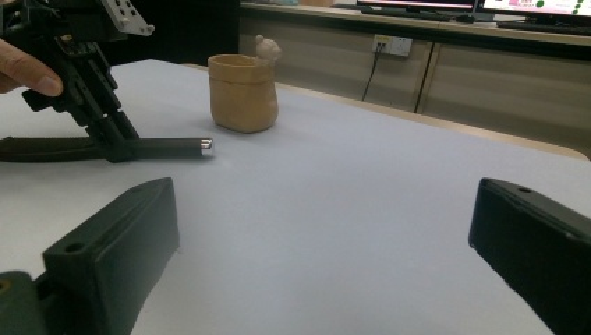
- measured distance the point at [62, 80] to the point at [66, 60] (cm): 2.1
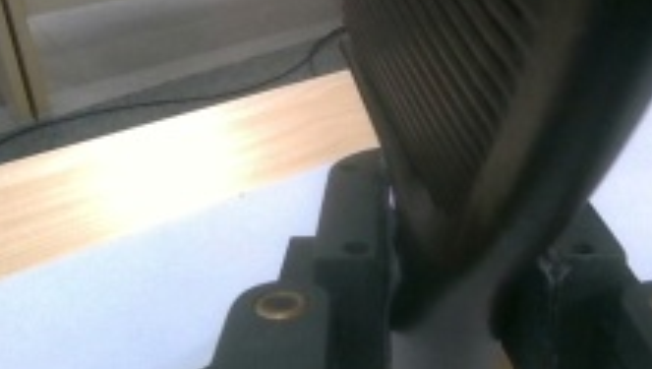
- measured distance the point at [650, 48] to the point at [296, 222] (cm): 25.3
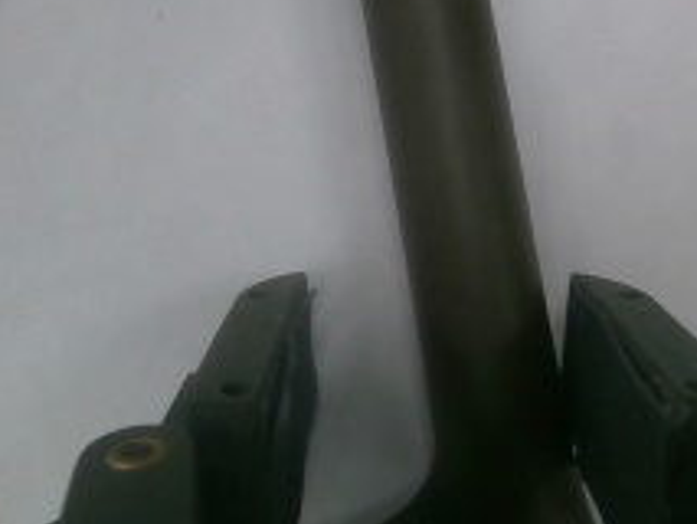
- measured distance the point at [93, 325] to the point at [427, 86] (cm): 6.2
